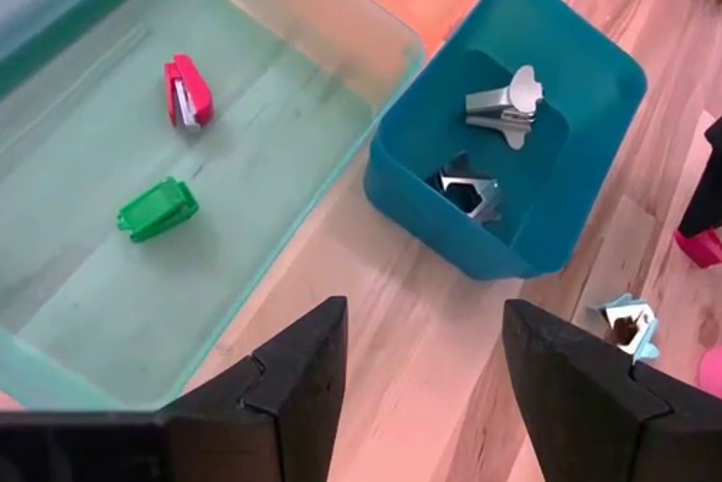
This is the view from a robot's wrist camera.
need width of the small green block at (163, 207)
0.9 inches
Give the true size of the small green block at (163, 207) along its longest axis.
1.5 inches
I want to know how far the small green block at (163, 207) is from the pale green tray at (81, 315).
2.7 inches
